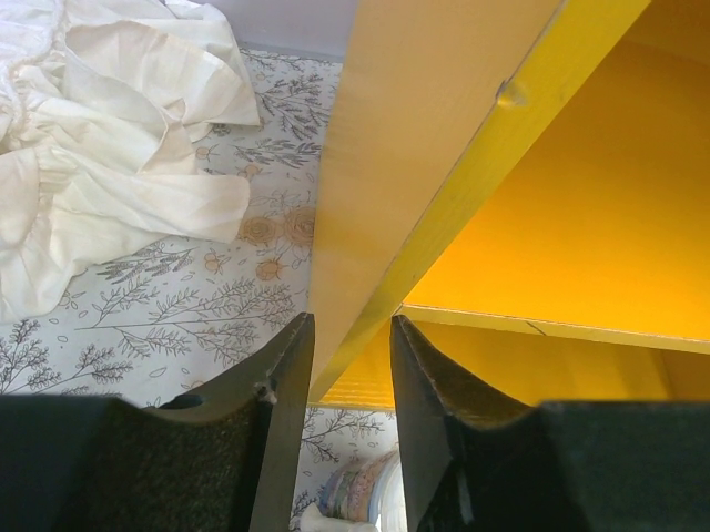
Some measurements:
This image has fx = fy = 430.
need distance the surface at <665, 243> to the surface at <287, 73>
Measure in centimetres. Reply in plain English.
The surface at <287, 73> lies at a distance from the surface at <665, 243> of about 40.6 centimetres.
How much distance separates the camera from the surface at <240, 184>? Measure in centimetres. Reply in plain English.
The camera sees the surface at <240, 184> at a depth of 35.4 centimetres.
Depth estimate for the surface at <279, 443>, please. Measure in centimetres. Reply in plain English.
Looking through the camera, the surface at <279, 443> is about 9.3 centimetres away.
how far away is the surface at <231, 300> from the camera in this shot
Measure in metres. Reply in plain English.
Looking through the camera, the surface at <231, 300> is about 0.337 metres away.
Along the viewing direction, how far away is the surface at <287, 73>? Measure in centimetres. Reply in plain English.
Seen from the camera, the surface at <287, 73> lies at a depth of 47.3 centimetres.
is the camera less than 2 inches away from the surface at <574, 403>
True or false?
True.
